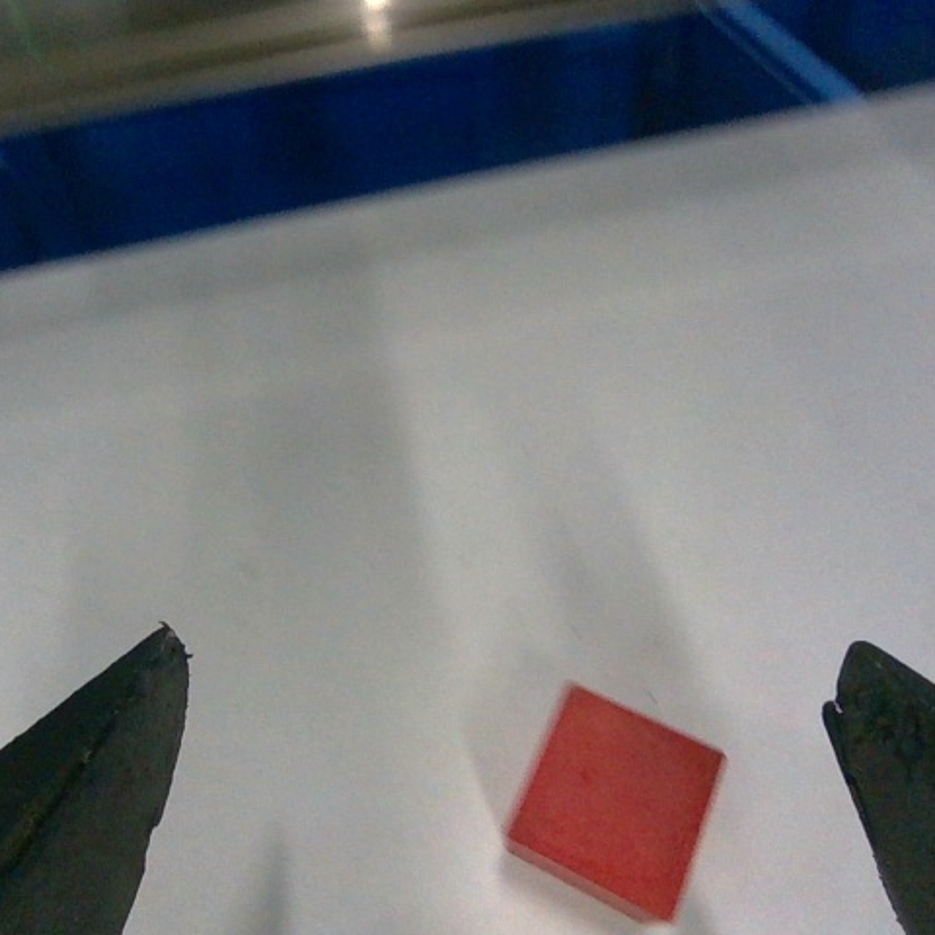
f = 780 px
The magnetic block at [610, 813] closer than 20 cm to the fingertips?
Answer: Yes
